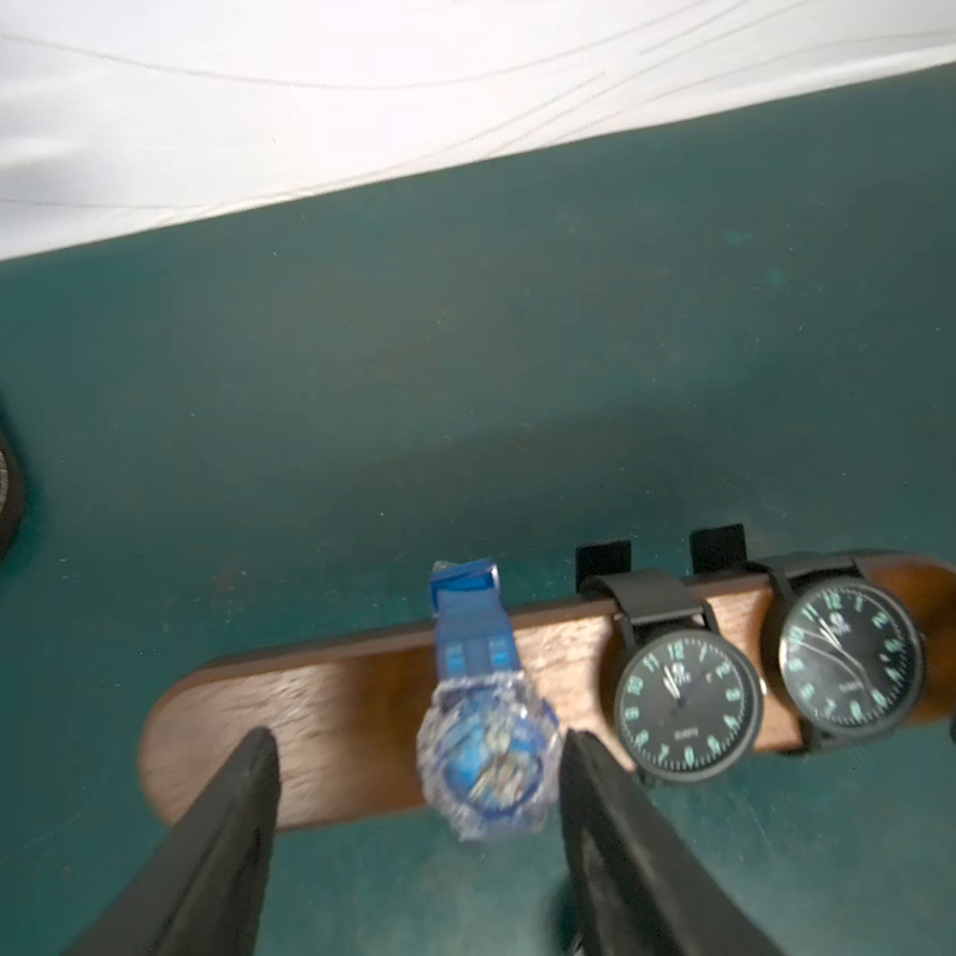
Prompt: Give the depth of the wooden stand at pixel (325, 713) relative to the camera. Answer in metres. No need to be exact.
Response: 0.15 m

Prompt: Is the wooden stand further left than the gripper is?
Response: yes

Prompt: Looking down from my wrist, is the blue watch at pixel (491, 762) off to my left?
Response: no

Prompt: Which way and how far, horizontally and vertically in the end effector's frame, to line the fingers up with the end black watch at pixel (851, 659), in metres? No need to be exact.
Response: 0.12 m to the right, 0.02 m down

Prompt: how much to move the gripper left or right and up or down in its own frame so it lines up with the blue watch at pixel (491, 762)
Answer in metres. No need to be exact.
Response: 0.02 m to the right, 0.04 m down

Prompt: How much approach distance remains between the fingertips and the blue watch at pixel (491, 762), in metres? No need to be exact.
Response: 0.03 m

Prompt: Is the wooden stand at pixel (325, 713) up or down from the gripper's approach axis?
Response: down

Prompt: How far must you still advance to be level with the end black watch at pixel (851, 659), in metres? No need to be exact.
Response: 0.04 m

